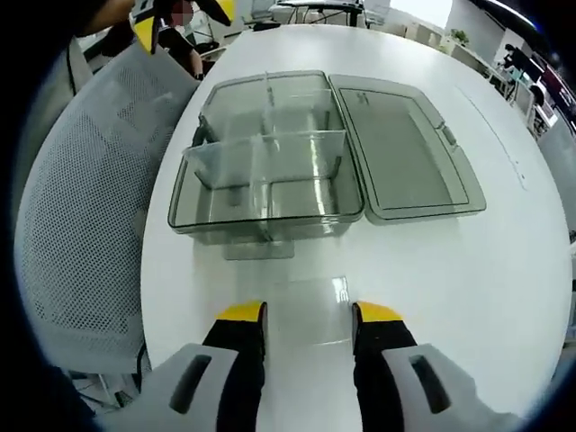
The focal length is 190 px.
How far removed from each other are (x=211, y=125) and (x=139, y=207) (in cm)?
13.7

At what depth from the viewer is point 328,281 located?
12.8 centimetres

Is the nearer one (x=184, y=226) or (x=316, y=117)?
(x=184, y=226)

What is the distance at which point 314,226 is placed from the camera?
102mm

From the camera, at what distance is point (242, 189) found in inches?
6.06

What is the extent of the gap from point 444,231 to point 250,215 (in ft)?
0.561

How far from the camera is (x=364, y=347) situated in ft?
0.199

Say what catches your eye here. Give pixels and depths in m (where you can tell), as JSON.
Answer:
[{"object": "divider", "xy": [270, 153], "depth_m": 0.121}, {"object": "mesh chair", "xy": [81, 225]}, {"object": "clear guide fixture", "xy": [265, 171]}, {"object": "white desk", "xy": [504, 297]}]

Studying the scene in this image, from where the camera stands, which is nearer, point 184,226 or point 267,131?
point 184,226

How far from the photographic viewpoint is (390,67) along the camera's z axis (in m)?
0.257

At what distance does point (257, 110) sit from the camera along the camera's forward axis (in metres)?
0.190

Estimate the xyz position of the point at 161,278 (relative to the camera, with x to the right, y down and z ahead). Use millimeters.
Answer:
(-123, 52, 127)

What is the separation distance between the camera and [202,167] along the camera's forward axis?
125mm

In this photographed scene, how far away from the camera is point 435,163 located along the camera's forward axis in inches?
5.66

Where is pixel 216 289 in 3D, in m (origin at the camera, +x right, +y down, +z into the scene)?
(-0.064, 0.053, 0.126)

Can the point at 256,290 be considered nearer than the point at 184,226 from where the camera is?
No

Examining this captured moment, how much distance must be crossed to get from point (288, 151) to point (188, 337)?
6.43 inches

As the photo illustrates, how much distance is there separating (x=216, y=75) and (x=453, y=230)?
0.422 metres
